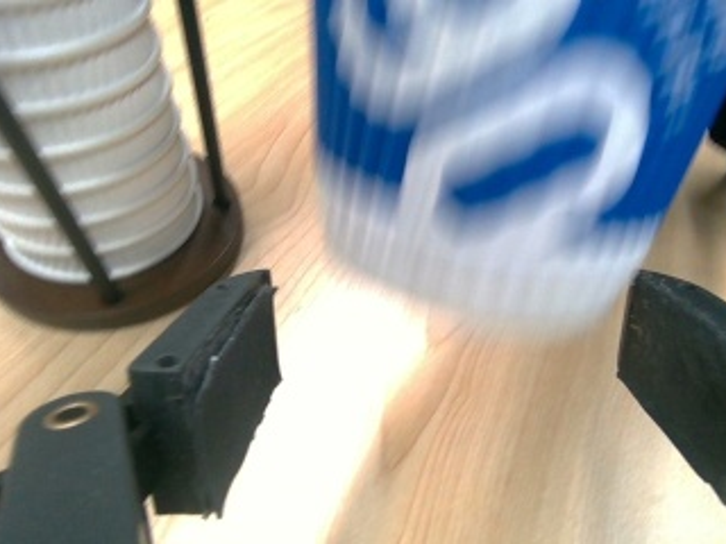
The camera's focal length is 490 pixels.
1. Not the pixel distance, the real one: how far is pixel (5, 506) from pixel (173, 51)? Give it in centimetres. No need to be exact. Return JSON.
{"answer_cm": 35}
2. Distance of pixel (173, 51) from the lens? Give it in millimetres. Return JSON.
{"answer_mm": 344}
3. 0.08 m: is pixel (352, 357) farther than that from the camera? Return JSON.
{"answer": true}
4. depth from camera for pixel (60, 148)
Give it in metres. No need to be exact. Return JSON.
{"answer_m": 0.16}
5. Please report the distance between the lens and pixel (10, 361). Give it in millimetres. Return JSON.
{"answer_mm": 192}
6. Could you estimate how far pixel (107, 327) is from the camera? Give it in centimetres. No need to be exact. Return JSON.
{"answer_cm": 20}
